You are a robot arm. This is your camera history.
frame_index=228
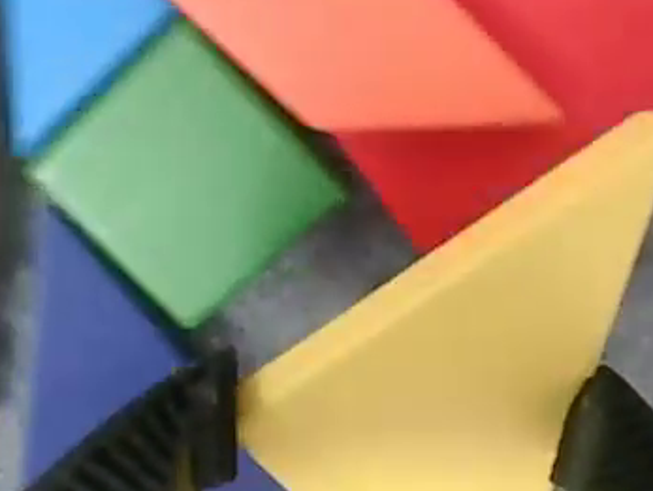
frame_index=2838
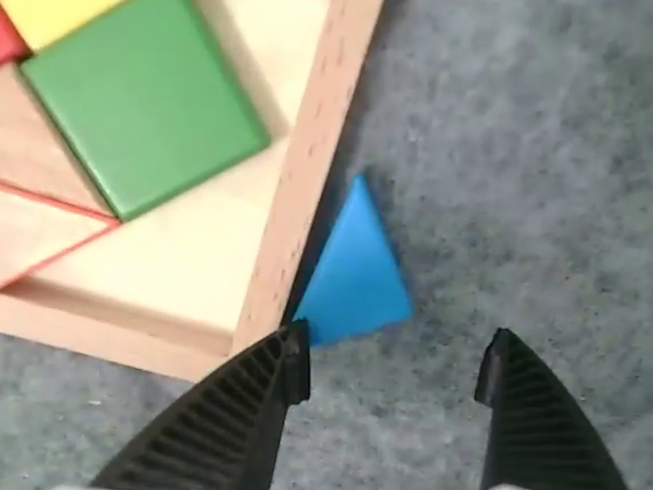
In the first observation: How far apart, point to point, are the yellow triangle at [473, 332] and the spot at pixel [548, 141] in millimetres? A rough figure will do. 31
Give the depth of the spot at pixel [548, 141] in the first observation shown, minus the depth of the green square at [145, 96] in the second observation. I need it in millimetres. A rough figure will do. 21
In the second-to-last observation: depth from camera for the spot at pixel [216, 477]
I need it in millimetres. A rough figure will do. 108
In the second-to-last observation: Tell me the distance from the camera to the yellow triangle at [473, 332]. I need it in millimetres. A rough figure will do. 113
